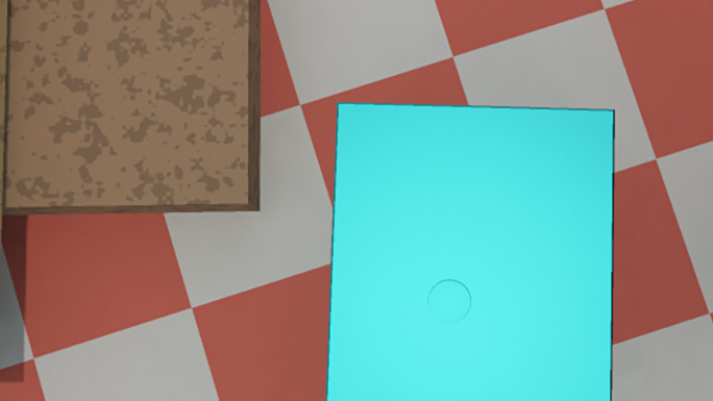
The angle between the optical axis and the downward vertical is 7°.
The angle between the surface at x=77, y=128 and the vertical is 90°.
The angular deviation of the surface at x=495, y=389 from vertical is 90°.
